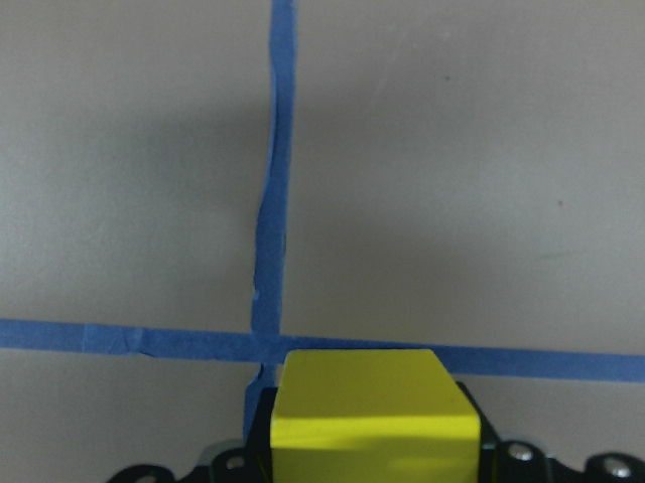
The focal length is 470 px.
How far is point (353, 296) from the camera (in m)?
0.162
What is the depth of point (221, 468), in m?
0.107
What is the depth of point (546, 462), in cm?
10.6
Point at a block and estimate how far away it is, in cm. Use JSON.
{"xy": [361, 417], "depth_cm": 11.1}
